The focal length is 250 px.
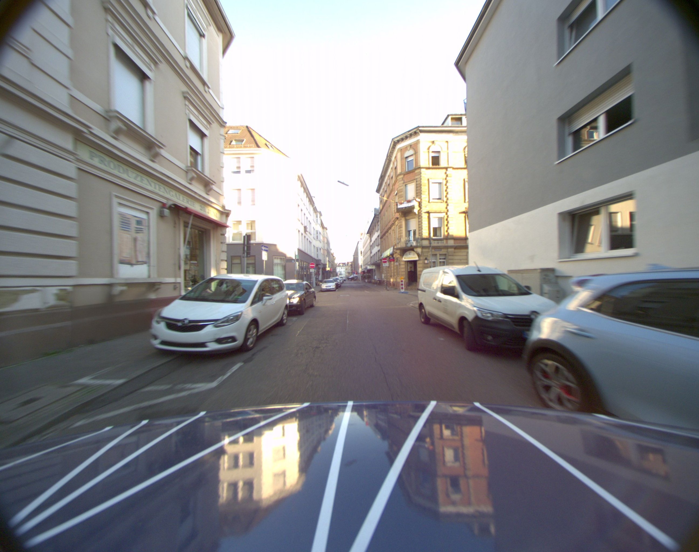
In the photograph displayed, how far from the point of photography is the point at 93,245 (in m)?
5.76

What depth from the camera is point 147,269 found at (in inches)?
289

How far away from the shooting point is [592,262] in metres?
6.15

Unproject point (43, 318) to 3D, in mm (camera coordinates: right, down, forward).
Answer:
(-5852, 755, 4678)

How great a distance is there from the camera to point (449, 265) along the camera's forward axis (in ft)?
82.9

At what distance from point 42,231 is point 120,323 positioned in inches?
93.6

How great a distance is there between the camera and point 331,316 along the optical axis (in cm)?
1030

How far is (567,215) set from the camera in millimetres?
6520

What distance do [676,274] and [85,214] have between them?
39.2ft

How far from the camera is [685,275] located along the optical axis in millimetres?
4256

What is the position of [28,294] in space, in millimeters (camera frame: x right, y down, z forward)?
(-5836, 281, 4444)

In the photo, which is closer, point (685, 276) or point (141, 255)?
point (685, 276)

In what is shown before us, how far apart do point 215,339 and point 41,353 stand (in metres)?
3.17

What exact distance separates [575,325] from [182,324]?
571 cm

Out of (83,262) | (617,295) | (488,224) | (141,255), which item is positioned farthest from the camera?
(488,224)

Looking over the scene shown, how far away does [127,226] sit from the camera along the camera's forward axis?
6.75 meters

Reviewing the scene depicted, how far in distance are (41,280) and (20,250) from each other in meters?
0.59

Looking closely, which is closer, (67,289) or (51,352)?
(51,352)

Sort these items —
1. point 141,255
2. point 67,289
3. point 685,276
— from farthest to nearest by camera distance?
point 141,255
point 67,289
point 685,276

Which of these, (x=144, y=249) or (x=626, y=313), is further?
(x=144, y=249)

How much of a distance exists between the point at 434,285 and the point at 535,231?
386 centimetres

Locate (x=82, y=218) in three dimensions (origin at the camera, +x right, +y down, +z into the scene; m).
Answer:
(-6.03, -1.34, 5.50)

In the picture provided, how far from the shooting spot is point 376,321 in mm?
8917
